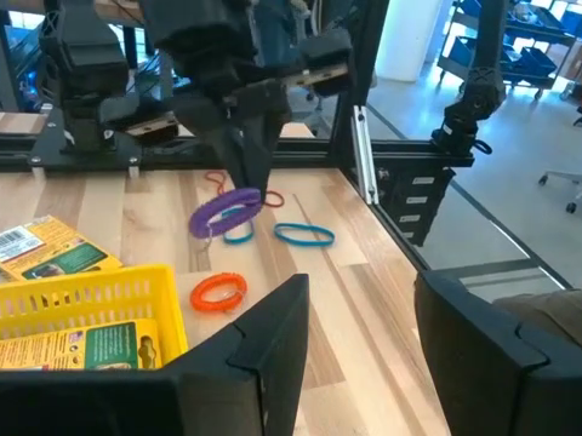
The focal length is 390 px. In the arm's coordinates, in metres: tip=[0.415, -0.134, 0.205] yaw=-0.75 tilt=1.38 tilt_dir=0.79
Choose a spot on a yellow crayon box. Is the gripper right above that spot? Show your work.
Yellow crayon box: pixel (117, 345)
Spot straight below the gripper: below the picture
Gap right in the picture ≈ -0.144 m
Gap up in the picture ≈ 0.117 m
Picture right, in the arm's axes = (cos(yaw), sin(yaw)) = (cos(-0.75), sin(-0.75)) = (0.732, -0.682)
Picture up, in the arm's axes = (-sin(yaw), cos(yaw)) = (0.682, 0.732)
Move = gap right × picture right + gap up × picture up = -0.144 × (0.732, -0.682) + 0.117 × (0.682, 0.732) = (-0.026, 0.184) m
New position = tip + move = (0.415, -0.134) + (-0.026, 0.184) = (0.389, 0.050) m
Distance to move = √((-0.026)² + 0.184²) = 0.186 m
Lined up (within 0.02 m)? 0.186 ≥ 0.02, so no
